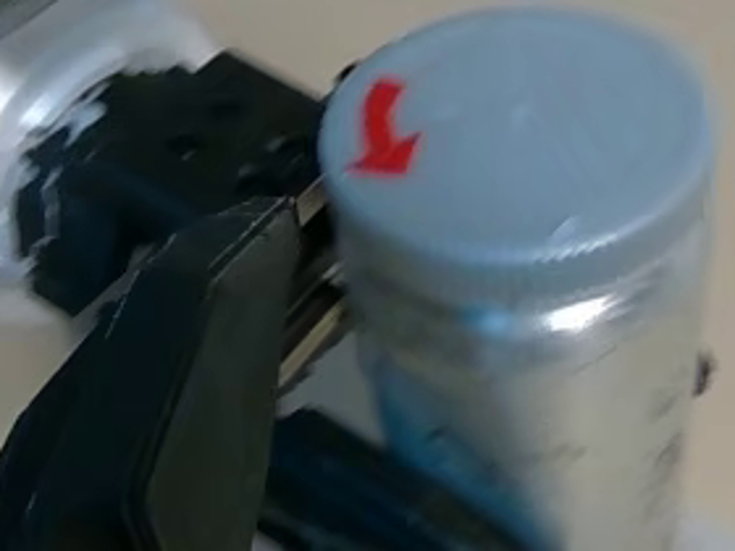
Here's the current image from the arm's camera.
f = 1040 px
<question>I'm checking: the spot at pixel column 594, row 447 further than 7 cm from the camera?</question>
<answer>Yep</answer>
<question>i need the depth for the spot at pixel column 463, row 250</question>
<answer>The camera is 12.3 cm from the spot at pixel column 463, row 250.</answer>
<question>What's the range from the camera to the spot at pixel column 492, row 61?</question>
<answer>Close to 14.1 cm.</answer>
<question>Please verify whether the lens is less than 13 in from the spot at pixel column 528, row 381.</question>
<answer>Yep</answer>
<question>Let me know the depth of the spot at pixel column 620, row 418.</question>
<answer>It's roughly 15.0 cm from the lens.</answer>
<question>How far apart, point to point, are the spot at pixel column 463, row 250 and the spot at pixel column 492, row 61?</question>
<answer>Just about 3.3 cm.</answer>
